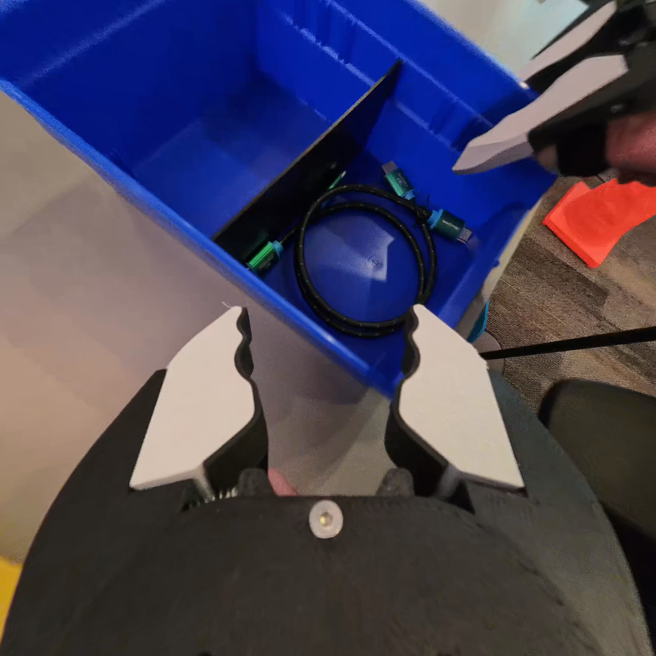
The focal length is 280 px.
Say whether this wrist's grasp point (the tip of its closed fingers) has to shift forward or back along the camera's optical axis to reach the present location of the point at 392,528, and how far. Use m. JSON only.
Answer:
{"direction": "back", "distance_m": 0.095}

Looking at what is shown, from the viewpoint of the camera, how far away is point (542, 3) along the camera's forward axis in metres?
0.359

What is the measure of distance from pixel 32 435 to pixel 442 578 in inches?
10.34

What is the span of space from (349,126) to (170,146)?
6.30 inches

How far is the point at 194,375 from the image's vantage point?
0.085 metres

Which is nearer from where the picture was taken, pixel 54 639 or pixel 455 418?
pixel 54 639

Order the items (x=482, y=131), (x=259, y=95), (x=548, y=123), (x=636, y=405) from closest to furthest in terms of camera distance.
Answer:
(x=548, y=123)
(x=636, y=405)
(x=482, y=131)
(x=259, y=95)

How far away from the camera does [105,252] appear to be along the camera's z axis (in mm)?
217

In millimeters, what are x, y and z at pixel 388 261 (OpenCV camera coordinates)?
(55, -60, 251)

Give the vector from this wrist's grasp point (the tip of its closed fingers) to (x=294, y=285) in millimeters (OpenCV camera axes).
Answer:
(-29, -26, 90)

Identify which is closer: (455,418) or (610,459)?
(455,418)

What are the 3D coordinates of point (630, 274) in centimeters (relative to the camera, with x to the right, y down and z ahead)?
(133.9, -23.6, 121.7)

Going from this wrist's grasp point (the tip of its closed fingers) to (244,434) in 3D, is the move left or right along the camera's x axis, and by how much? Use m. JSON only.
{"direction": "left", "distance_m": 0.021}

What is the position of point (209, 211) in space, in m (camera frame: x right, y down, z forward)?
(-0.101, -0.100, 0.236)

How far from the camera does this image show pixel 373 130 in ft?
0.821

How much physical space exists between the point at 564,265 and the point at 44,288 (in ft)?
5.153

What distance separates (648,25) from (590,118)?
0.136 ft

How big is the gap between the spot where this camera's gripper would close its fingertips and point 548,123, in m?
0.157

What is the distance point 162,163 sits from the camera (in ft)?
0.780

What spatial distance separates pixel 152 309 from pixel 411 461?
220 millimetres

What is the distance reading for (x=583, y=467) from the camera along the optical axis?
0.550ft

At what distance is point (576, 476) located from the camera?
0.059m

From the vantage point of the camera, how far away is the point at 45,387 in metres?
0.193

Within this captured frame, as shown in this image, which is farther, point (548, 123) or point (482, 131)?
point (482, 131)

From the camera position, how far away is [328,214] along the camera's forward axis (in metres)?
0.248

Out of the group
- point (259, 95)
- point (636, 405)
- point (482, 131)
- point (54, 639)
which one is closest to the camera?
point (54, 639)

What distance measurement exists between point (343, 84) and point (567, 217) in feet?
4.562
